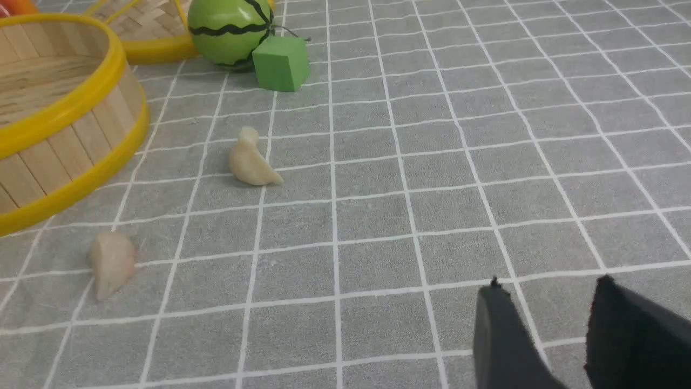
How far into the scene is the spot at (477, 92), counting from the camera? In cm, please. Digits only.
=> 40.3
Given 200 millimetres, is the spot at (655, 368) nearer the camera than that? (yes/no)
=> yes
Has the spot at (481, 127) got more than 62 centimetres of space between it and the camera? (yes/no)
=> no
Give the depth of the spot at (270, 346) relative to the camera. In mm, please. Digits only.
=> 249
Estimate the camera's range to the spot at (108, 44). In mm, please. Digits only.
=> 396
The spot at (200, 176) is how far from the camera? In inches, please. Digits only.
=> 13.9
